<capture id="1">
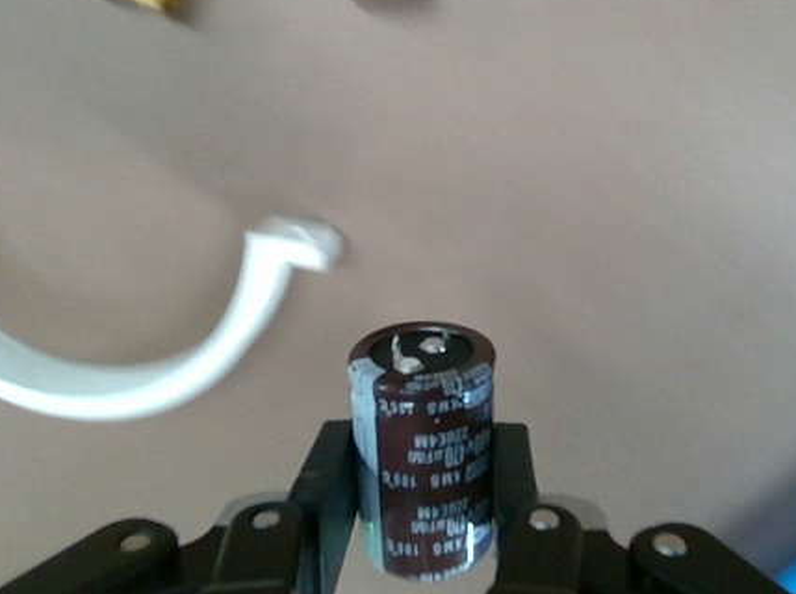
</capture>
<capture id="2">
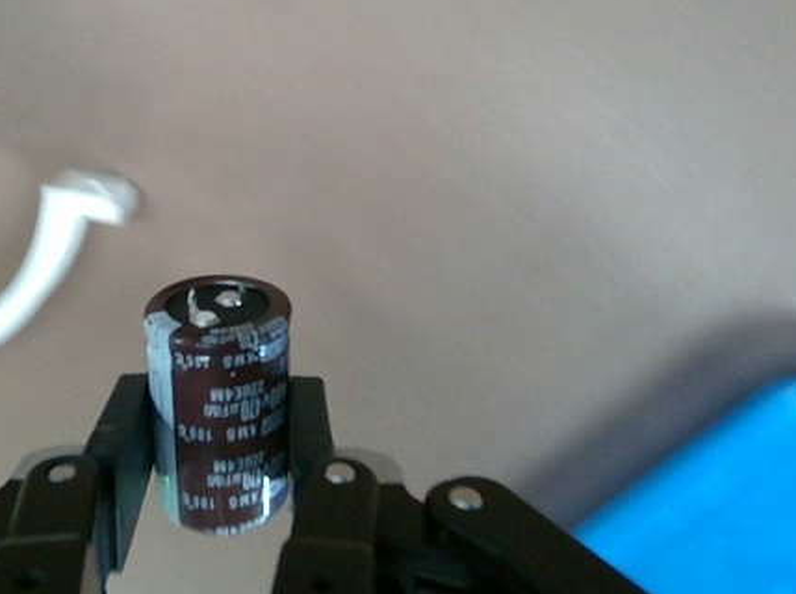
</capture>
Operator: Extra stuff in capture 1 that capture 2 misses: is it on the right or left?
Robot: left
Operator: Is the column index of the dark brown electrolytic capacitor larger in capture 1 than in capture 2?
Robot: yes
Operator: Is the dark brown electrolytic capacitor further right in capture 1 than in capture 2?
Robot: yes
